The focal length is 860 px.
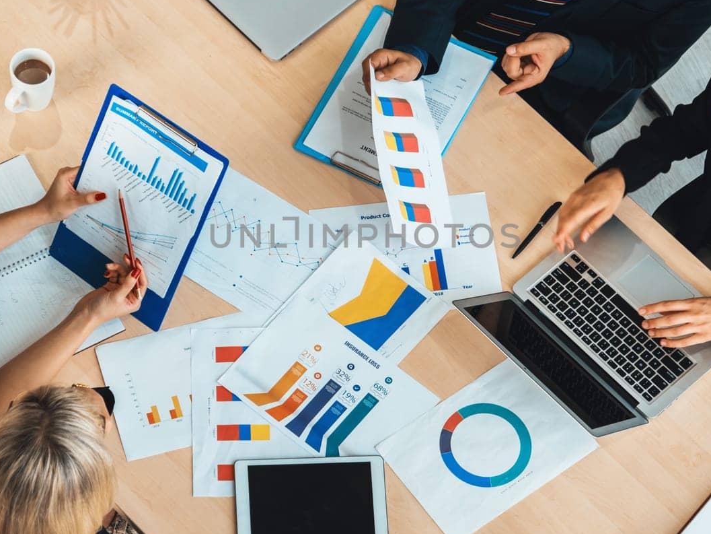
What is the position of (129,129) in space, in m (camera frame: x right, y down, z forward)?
(-0.39, -0.24, 1.48)

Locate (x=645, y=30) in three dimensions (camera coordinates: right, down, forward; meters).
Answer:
(0.60, -0.49, 1.76)

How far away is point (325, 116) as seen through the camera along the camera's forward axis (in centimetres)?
159

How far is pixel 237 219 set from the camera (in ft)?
5.04

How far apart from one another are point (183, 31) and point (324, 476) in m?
0.85

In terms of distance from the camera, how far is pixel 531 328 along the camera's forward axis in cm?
152

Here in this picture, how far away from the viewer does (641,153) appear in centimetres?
168

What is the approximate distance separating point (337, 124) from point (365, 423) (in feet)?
1.79

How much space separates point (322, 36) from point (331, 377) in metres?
0.65

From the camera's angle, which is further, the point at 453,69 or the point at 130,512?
the point at 453,69

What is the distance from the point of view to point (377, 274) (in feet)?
5.04

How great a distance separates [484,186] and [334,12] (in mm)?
439

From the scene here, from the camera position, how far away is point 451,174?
5.24ft

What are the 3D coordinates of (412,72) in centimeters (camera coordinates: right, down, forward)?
(10, -35, 155)

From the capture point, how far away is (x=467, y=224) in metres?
1.58

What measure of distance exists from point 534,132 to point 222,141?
0.59 metres

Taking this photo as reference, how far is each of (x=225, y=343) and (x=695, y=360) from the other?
0.82 metres

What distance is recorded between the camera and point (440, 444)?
1.46 meters

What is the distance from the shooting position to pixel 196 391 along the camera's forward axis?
1452mm
